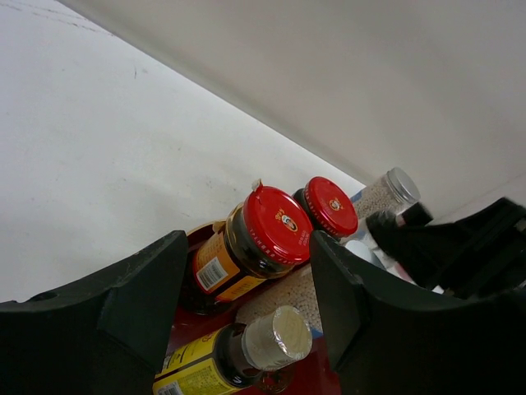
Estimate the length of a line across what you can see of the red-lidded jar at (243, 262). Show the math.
True span ≈ 13.6 cm
Endpoints: (198, 312), (298, 203)
Span in the image = √((298 − 198)² + (312 − 203)²) = 148 px
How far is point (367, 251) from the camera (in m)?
0.27
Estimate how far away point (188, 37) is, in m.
0.52
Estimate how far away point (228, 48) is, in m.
0.54
